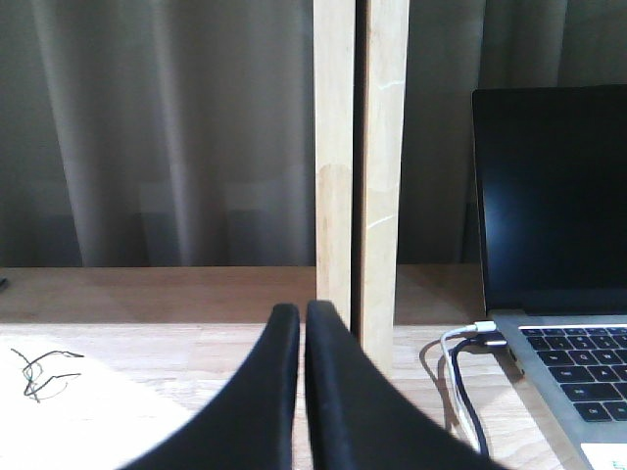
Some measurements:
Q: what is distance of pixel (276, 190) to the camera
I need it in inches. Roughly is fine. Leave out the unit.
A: 24
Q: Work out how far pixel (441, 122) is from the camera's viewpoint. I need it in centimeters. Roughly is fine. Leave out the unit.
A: 58
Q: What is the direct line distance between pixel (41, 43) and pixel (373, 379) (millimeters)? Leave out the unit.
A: 614
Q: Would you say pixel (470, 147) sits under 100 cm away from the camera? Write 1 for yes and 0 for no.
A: 1
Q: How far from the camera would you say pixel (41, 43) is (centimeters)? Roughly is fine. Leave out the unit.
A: 56
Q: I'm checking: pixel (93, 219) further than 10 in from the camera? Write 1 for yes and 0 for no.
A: 1
